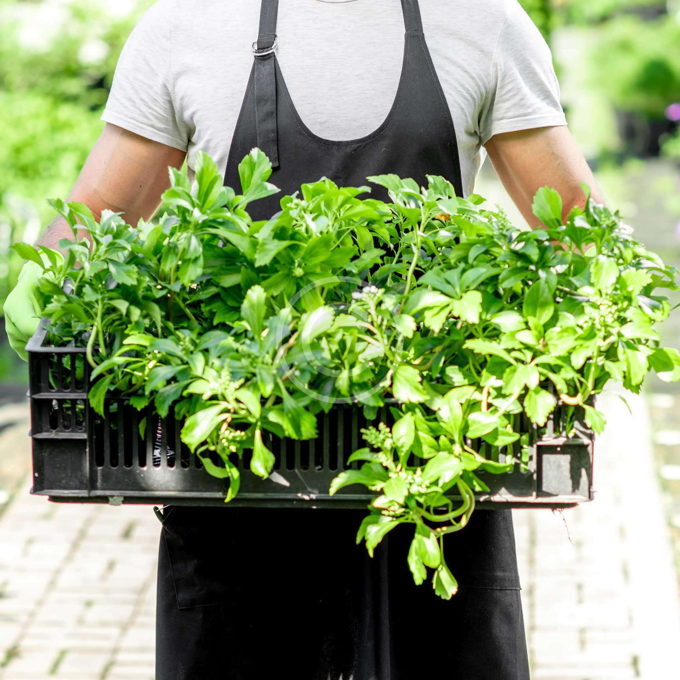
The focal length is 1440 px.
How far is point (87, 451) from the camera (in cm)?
152.4
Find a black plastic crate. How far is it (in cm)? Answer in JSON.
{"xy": [295, 474], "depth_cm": 152.4}
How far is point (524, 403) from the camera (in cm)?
145.1
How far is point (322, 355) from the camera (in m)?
1.44
